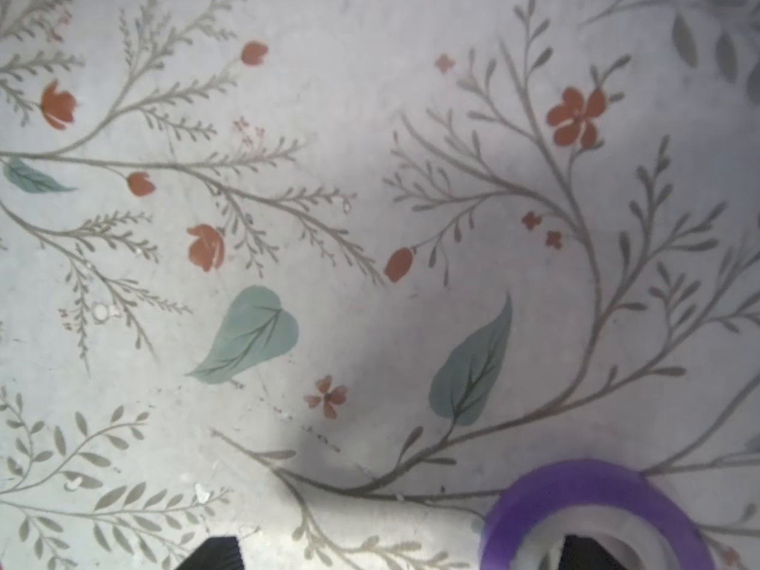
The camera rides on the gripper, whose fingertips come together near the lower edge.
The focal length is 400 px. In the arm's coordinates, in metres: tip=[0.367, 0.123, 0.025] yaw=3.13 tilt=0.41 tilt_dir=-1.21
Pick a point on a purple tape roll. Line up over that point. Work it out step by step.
Purple tape roll: at (582, 482)
Spot straight below the gripper: (409, 529)
Gap right in the picture: about 0.043 m
Gap up in the picture: about 0.016 m
Picture right, in the arm's axes = (cos(yaw), sin(yaw)) = (cos(3.13), sin(3.13)) = (-1.000, 0.012)
Picture up, in the arm's axes = (-sin(yaw), cos(yaw)) = (-0.012, -1.000)
Move = gap right * picture right + gap up * picture up = 0.043 * (-1.000, 0.012) + 0.016 * (-0.012, -1.000) = (-0.043, -0.015) m
Target = tip + move = (0.367, 0.123) + (-0.043, -0.015) = (0.324, 0.108) m
Length of the move = sqrt((-0.043)^2 + (-0.015)^2) = 0.046 m
Lined up before moving (within 0.02 m)? 0.046 >= 0.02, so no
